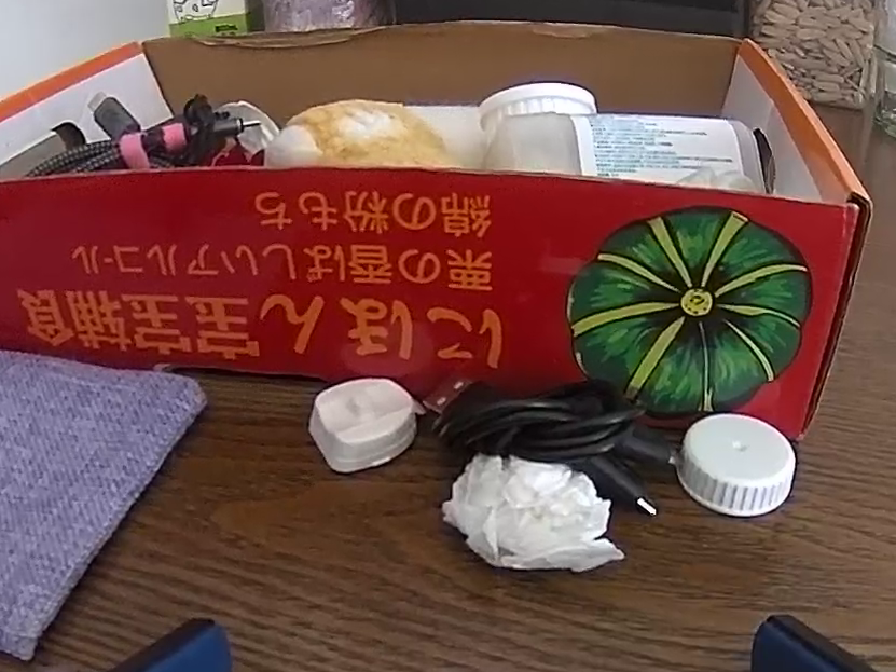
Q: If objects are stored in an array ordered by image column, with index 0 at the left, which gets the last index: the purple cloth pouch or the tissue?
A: the tissue
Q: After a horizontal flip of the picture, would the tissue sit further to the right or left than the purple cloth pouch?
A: left
